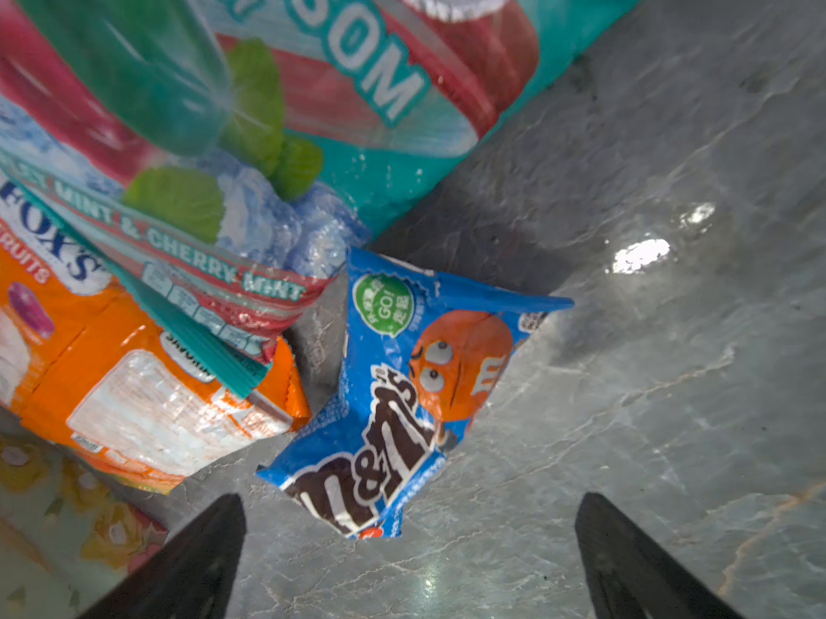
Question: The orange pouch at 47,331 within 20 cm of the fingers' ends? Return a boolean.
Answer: True

